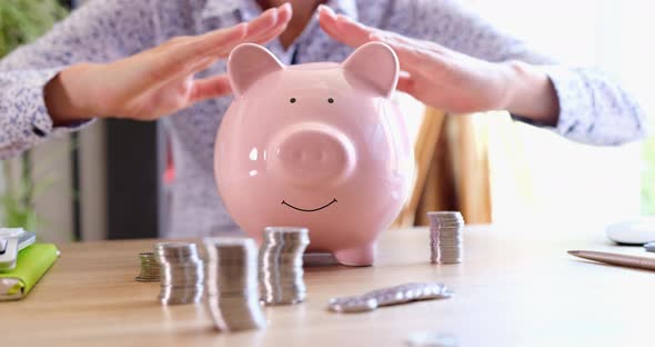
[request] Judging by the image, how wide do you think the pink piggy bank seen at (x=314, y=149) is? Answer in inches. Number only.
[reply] 5.6
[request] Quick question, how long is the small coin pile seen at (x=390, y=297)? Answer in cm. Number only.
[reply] 7.0
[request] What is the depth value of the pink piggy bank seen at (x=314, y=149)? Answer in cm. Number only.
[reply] 65.3
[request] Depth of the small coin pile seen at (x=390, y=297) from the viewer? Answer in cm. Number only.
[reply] 57.3
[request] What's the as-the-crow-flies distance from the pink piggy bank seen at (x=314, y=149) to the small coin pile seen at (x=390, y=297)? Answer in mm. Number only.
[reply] 126
